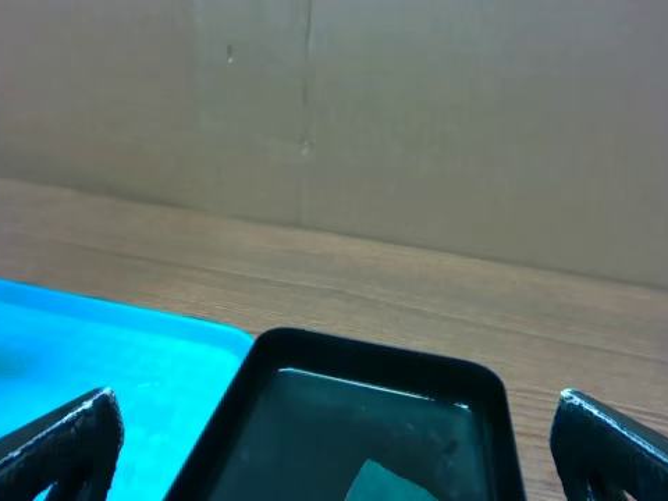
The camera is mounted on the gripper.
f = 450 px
the tray at (11, 345) distance (gripper tips):
15.4 inches
